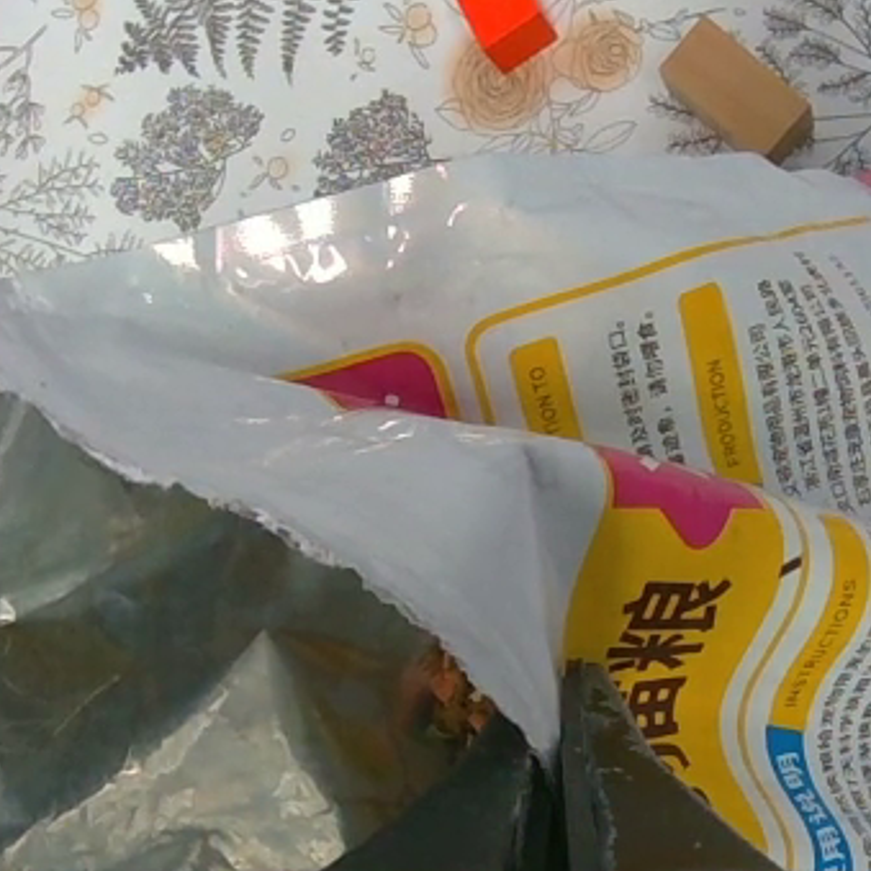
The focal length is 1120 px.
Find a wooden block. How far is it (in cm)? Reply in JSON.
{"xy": [720, 78], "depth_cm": 37.9}
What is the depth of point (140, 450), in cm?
13.7
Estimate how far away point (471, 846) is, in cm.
8.6
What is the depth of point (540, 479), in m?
0.149
